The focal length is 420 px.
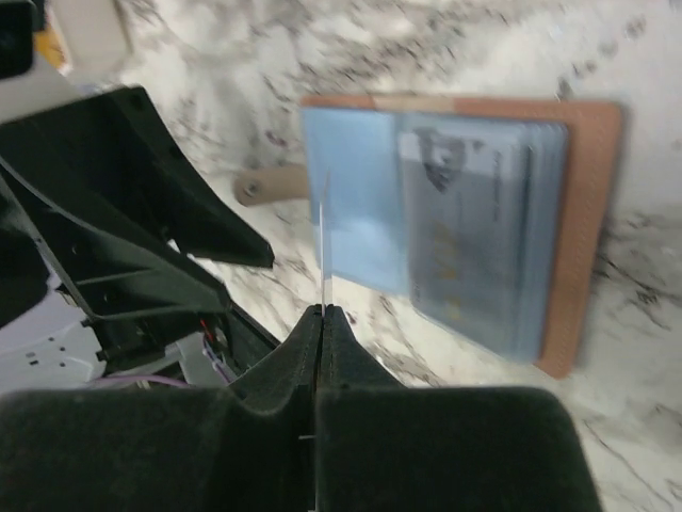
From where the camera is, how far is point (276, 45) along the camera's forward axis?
23.7 centimetres

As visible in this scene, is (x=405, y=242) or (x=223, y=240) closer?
(x=405, y=242)

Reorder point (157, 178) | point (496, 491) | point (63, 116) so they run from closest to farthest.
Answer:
point (496, 491), point (63, 116), point (157, 178)

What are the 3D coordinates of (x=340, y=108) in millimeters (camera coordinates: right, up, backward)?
(-2, 74, -204)

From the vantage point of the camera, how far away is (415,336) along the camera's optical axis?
0.242 metres

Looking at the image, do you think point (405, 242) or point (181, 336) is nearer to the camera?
point (405, 242)

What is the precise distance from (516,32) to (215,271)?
0.428 m

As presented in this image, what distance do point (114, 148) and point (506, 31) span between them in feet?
0.643

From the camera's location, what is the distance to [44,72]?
20.6 cm

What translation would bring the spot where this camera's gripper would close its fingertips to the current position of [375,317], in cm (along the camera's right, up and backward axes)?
(2.6, -1.7, -11.6)

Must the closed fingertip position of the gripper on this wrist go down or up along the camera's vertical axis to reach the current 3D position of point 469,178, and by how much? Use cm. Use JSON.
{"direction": "up", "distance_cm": 4.9}

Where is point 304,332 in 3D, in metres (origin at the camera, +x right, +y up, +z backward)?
(-0.011, -0.020, -0.113)

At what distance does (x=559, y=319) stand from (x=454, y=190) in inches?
2.44

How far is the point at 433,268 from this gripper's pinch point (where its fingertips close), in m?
0.060

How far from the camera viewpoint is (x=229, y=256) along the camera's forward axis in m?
0.236

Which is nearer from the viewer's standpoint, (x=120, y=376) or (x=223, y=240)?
(x=223, y=240)

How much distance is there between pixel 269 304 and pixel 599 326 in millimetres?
301

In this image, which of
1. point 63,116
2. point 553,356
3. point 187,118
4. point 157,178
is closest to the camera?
point 553,356

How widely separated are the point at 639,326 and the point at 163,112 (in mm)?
443

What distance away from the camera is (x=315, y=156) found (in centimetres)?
22.6

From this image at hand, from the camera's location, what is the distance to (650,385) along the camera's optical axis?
5.72 inches

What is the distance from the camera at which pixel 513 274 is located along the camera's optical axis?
153mm

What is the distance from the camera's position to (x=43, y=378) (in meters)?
0.467

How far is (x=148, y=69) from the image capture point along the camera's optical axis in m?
0.414

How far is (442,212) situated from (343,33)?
0.099 m

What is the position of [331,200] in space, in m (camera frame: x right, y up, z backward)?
(-0.007, 0.033, -0.232)

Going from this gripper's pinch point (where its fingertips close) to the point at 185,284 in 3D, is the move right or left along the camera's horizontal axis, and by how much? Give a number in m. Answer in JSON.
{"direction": "left", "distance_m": 0.069}
